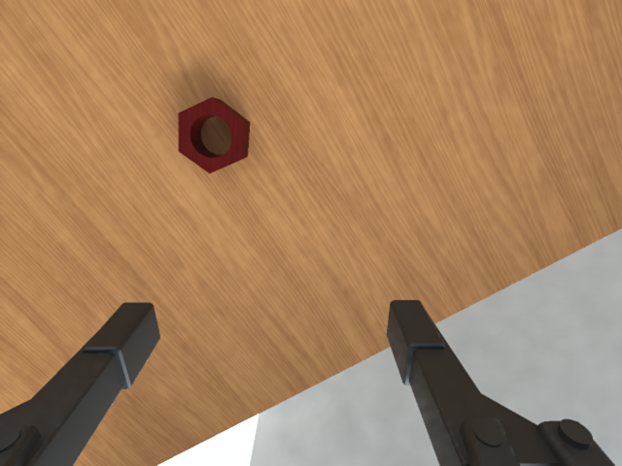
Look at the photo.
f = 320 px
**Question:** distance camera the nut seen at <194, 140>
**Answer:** 7.9 inches.

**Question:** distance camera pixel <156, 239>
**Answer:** 9.3 inches.

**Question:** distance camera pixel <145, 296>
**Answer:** 9.9 inches.

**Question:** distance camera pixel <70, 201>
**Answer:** 9.0 inches.

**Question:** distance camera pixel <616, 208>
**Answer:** 9.0 inches.

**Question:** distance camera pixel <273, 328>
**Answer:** 10.2 inches.

